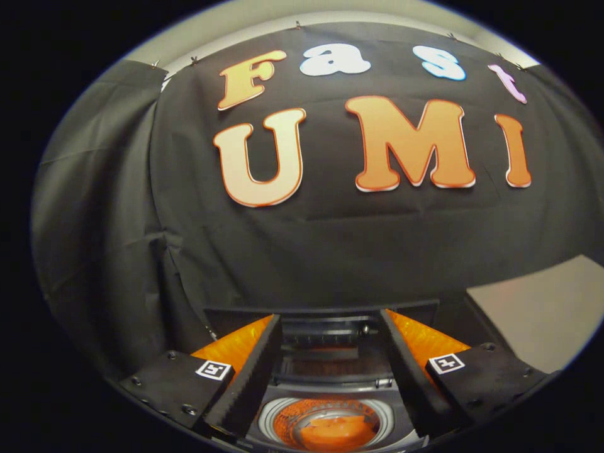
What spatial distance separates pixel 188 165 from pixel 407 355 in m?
0.799

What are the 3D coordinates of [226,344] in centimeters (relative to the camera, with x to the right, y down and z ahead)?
(-4.8, 7.9, 9.8)

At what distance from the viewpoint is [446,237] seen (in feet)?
1.516

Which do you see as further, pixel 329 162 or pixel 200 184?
pixel 200 184

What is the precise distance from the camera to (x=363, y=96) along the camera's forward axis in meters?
0.457

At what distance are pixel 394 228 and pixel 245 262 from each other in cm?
46.2

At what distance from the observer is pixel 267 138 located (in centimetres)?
54.7

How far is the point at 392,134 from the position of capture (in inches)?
17.84

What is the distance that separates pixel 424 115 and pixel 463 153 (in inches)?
6.48

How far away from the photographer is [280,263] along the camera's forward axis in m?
0.601

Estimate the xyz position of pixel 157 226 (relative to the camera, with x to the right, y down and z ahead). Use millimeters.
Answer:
(-541, -8, 631)

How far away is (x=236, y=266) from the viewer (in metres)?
0.654

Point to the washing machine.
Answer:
[326, 423]

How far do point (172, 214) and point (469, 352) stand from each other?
81.9 centimetres

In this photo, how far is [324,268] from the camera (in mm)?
561

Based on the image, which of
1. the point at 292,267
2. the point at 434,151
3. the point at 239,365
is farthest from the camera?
the point at 292,267

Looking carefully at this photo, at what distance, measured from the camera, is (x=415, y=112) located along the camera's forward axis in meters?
0.426

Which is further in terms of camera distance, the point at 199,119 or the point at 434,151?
the point at 199,119
